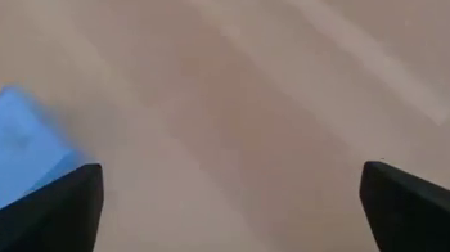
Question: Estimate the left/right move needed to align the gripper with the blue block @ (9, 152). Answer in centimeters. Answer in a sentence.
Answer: Laterally, the blue block @ (9, 152) lies away from the gripper tips by 8.1 cm left.

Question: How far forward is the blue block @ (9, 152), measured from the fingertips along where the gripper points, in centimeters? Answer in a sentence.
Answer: In the pointing direction, the distance still to close between the jaws and the blue block @ (9, 152) is 4.6 cm.

